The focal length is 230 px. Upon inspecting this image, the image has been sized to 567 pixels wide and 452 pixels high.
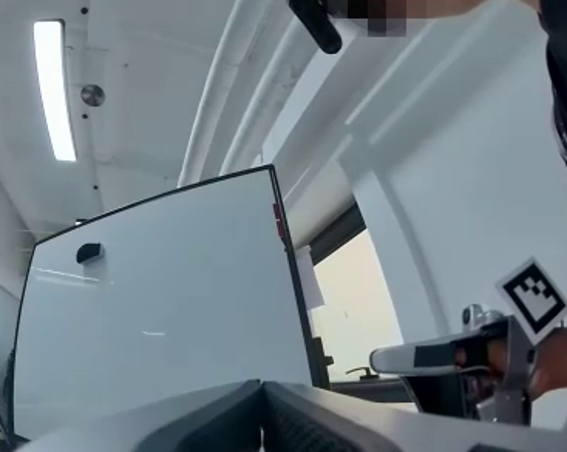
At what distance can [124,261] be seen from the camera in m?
0.673

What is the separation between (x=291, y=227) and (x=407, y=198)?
697 millimetres

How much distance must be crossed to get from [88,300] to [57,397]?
37.2 cm

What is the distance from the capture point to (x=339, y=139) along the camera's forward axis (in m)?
0.918

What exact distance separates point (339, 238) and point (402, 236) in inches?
23.85

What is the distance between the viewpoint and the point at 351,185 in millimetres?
834

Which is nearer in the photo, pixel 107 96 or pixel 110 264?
pixel 110 264

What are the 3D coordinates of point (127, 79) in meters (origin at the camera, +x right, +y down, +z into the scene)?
(-1.323, -1.362, 1.690)

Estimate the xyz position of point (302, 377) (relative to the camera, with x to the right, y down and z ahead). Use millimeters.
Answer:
(48, 341, 459)

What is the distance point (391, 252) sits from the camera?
65.6cm

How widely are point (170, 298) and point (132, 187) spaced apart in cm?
268.4

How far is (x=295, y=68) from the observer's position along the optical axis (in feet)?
2.647

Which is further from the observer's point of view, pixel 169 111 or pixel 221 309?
pixel 169 111

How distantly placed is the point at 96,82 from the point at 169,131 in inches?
33.10

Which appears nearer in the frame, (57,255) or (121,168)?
(57,255)

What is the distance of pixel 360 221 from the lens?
112.4 centimetres

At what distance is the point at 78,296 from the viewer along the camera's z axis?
62.1 cm

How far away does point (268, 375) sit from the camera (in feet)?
1.538

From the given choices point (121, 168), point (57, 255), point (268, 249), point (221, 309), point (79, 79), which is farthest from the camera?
point (121, 168)

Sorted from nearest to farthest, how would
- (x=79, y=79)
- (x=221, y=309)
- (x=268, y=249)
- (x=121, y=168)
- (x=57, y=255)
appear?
(x=221, y=309)
(x=268, y=249)
(x=57, y=255)
(x=79, y=79)
(x=121, y=168)

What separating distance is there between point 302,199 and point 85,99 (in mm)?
1787

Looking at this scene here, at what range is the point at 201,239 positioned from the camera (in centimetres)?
68.0

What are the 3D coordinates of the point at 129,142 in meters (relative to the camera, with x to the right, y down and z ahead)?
(-1.608, -0.949, 2.170)
